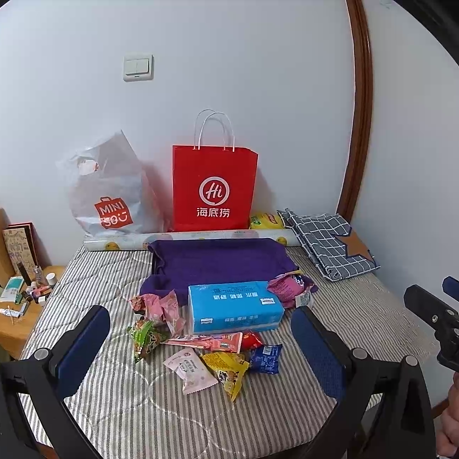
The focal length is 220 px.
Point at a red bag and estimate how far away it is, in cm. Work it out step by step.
Pixel: (214, 187)
Endpoints: (172, 172), (256, 170)
Apparent size = √((256 - 172)² + (172 - 170)²) = 84 px
Real size ≈ 22.9 cm
Depth = focal length × real size / apparent size = 220 × 22.9 / 84 = 60.0 cm
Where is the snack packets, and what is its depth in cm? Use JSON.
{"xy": [222, 357], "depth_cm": 27.7}
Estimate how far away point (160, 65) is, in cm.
46.4
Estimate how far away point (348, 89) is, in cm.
51.3
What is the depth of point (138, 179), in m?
0.533
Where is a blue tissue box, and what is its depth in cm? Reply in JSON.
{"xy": [235, 305], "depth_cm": 34.4}
